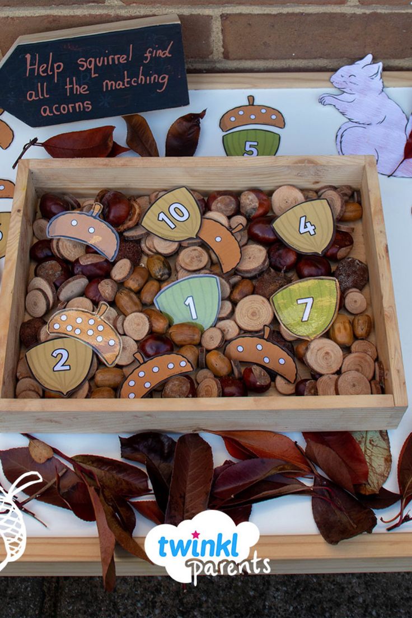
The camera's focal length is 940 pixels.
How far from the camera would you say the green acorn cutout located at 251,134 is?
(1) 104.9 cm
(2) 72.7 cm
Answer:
1
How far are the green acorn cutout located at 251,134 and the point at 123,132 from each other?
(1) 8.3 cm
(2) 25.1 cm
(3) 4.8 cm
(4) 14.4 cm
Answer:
4
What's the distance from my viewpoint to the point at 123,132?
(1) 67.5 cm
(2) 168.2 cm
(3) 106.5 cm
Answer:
3
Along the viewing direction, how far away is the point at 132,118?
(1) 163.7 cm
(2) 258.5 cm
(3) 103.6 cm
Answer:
3
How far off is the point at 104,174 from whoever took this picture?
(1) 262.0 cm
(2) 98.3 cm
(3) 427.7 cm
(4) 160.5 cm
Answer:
2
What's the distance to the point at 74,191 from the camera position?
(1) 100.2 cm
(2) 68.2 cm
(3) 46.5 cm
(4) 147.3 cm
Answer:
1
